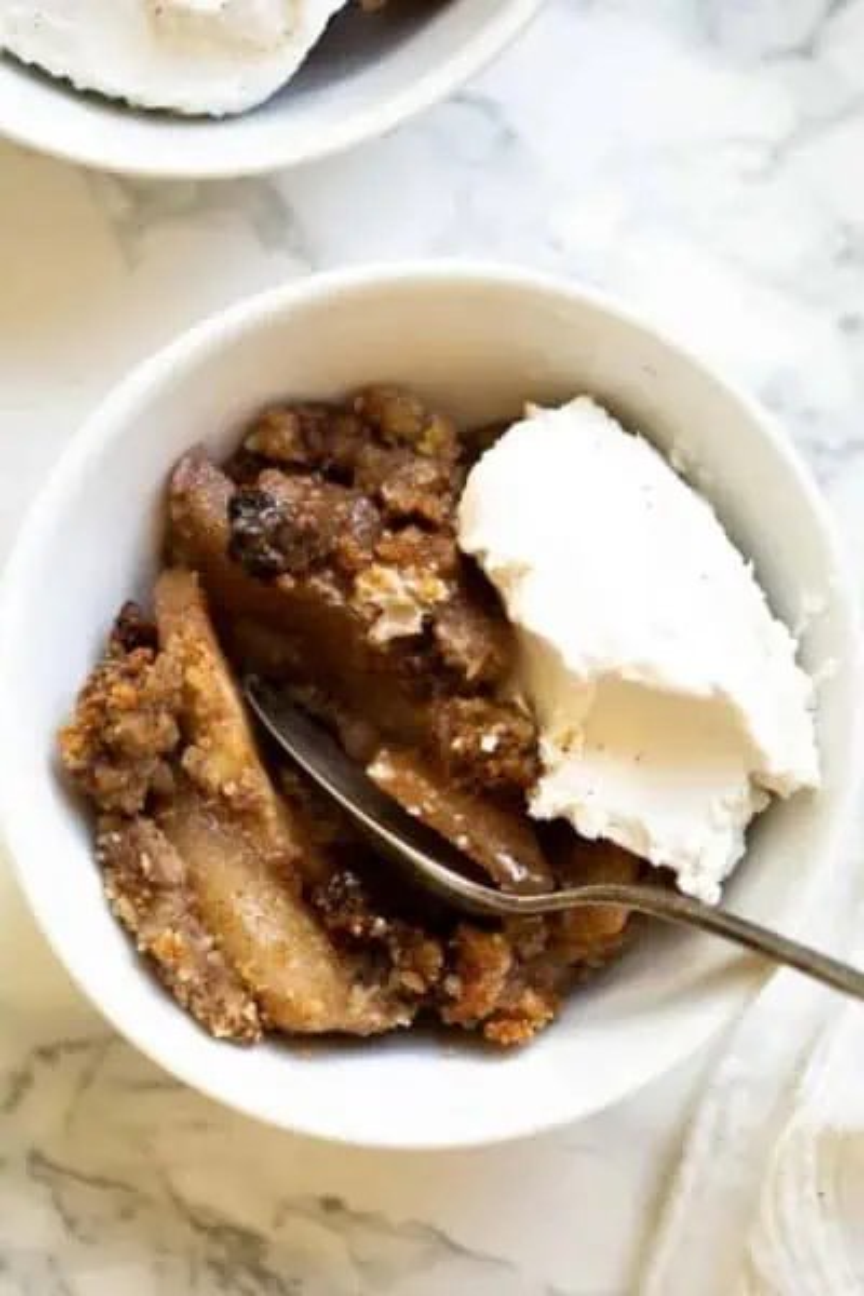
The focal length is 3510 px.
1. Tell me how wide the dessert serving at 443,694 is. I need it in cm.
My estimate is 10.7cm.
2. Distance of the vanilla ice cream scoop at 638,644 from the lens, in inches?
Somewhere near 20.3in.
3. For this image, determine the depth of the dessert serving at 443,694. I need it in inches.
About 20.9in.
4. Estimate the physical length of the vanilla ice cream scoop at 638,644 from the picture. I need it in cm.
I'd say 7.4cm.
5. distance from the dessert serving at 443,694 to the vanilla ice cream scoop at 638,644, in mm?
I'd say 33mm.
